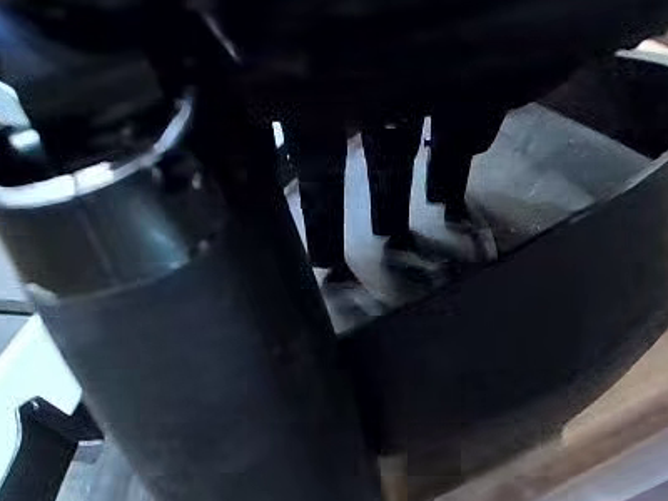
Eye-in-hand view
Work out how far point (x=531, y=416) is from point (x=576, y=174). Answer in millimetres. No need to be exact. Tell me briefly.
Just about 67 millimetres.
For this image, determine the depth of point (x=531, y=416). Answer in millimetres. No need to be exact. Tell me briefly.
It's 91 millimetres away.
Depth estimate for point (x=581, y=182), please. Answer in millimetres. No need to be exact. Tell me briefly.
Somewhere near 125 millimetres.
